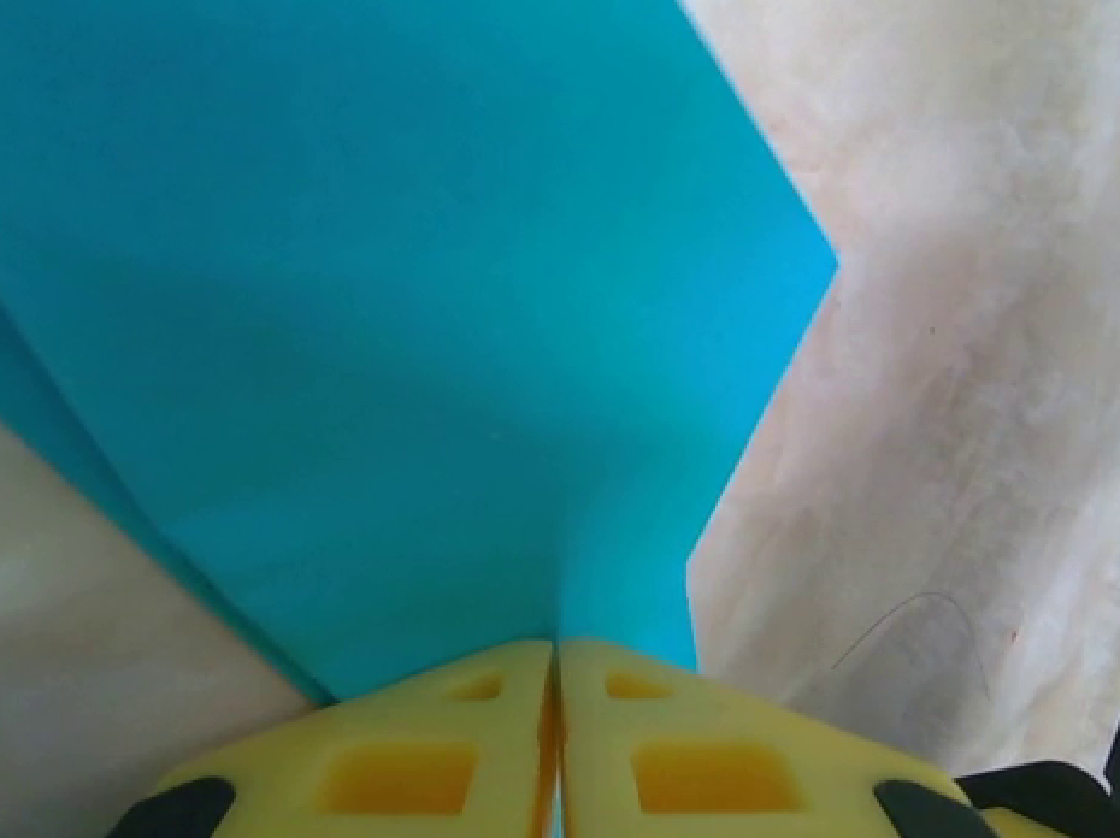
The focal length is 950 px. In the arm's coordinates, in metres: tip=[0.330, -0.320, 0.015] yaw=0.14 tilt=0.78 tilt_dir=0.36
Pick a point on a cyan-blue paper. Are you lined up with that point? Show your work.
Cyan-blue paper: at (360, 205)
Going straight down, the gripper lands at: (549, 678)
Gap right in the picture ≈ -0.019 m
Gap up in the picture ≈ 0.049 m
Picture right, in the arm's axes = (cos(yaw), sin(yaw)) = (cos(0.14), sin(0.14)) = (0.990, 0.140)
Picture up, in the arm's axes = (-sin(yaw), cos(yaw)) = (-0.140, 0.990)
Move = gap right * picture right + gap up * picture up = -0.019 * (0.990, 0.140) + 0.049 * (-0.140, 0.990) = (-0.026, 0.046) m
Goal = tip + move = (0.330, -0.320) + (-0.026, 0.046) = (0.304, -0.274) m
Distance to move = sqrt((-0.026)^2 + 0.046^2) = 0.053 m
Lined up (within 0.02 m)? 0.053 >= 0.02, so no
